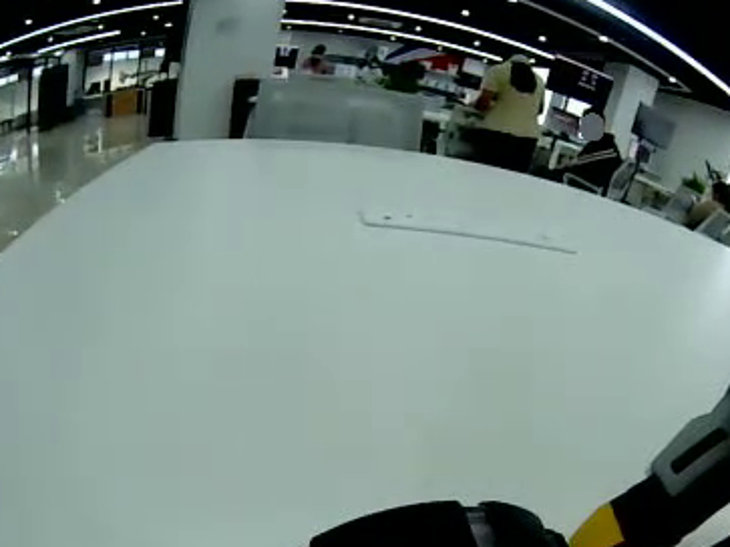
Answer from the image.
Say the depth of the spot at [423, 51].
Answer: 6.200 meters
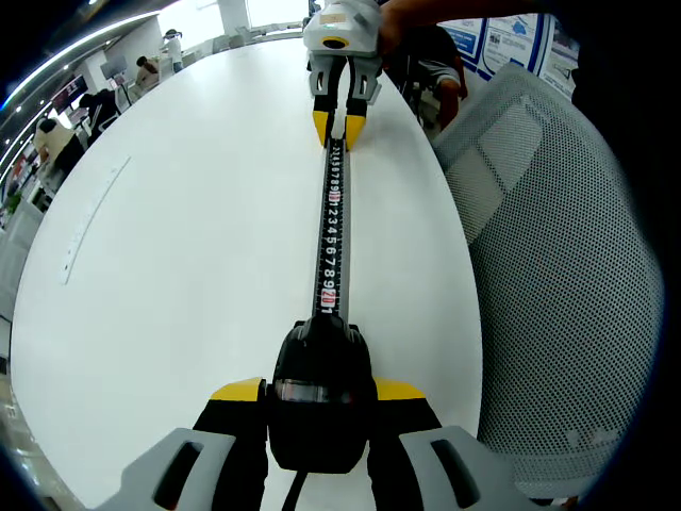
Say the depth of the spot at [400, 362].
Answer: 0.161 meters
